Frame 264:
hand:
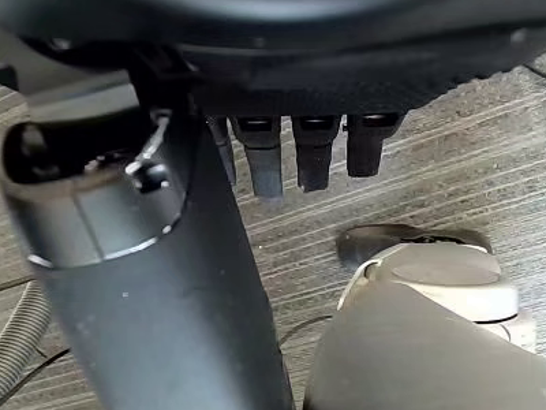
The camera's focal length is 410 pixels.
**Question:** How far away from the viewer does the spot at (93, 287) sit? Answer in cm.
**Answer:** The spot at (93, 287) sits 6.1 centimetres from the camera.

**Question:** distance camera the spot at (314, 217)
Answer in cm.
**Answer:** The z-distance from the camera to the spot at (314, 217) is 58.6 centimetres.

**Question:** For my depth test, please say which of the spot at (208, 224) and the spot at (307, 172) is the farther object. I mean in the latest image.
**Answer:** Of the two, the spot at (208, 224) and the spot at (307, 172), the farther is the spot at (307, 172).

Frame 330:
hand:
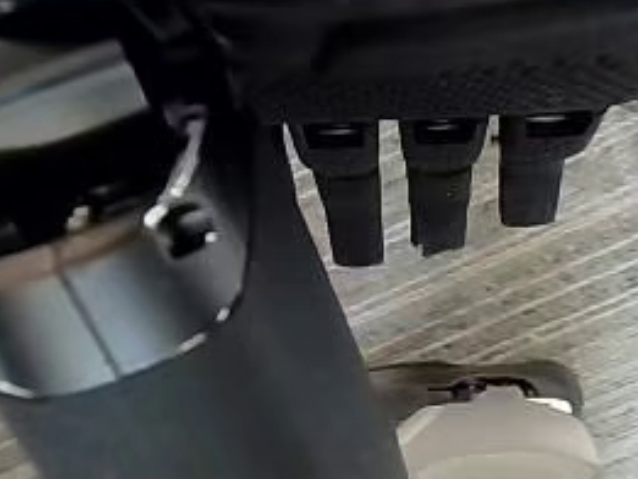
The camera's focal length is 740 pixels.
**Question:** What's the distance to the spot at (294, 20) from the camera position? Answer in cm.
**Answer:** Looking through the camera, the spot at (294, 20) is about 6.1 centimetres away.

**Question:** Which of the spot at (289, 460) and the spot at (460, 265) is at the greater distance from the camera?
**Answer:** For the spot at (289, 460) versus the spot at (460, 265), the deeper object is the spot at (460, 265).

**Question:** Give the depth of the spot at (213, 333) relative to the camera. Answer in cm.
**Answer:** In this image, the depth of the spot at (213, 333) is roughly 6.5 centimetres.

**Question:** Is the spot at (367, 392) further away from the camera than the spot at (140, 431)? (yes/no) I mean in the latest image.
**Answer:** Yes

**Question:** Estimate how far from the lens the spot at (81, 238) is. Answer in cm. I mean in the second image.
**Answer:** The estimated depth of the spot at (81, 238) from the camera is 6.0 centimetres.

